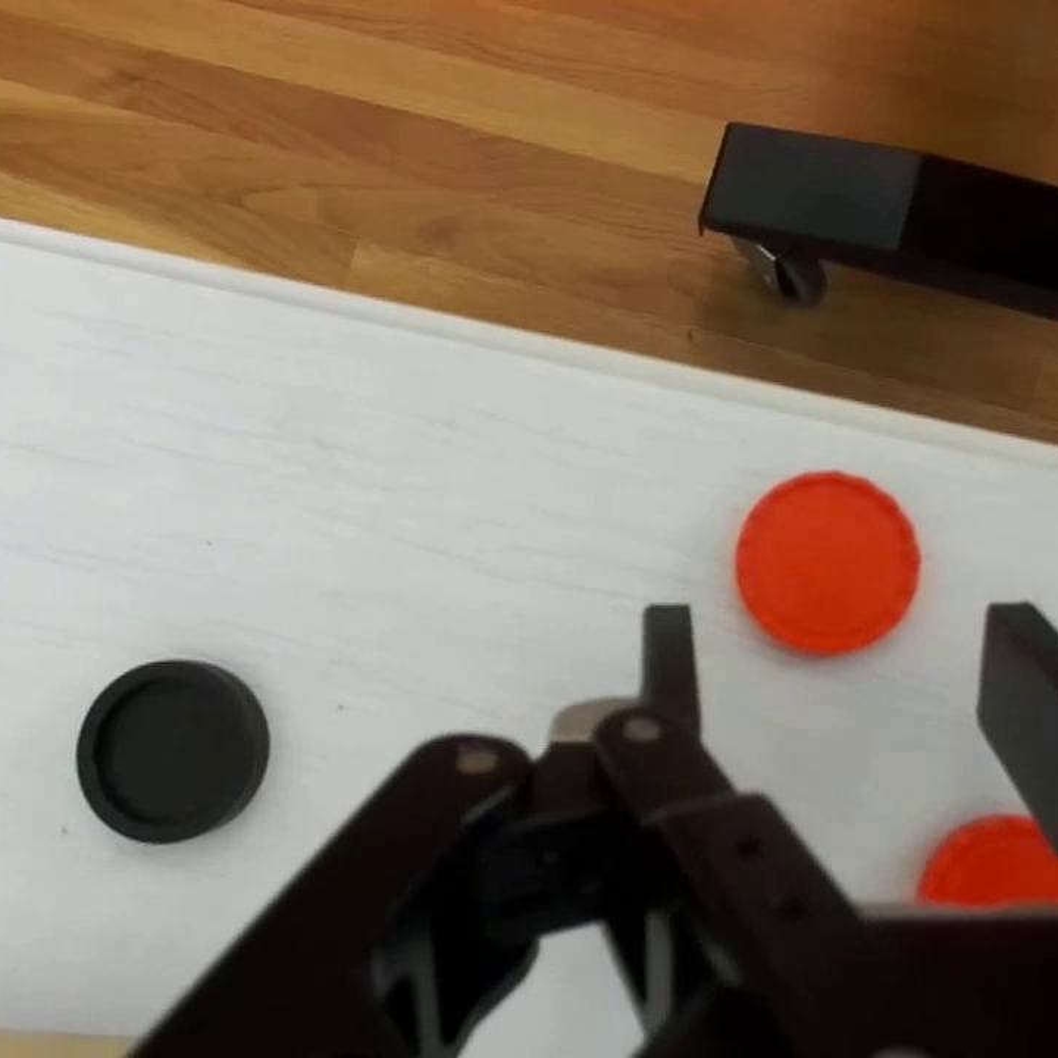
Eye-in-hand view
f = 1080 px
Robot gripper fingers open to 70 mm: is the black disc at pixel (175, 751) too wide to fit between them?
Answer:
No.
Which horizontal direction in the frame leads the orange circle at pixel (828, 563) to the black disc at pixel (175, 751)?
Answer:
Left.
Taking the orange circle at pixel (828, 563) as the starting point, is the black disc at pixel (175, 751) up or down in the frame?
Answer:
Down.
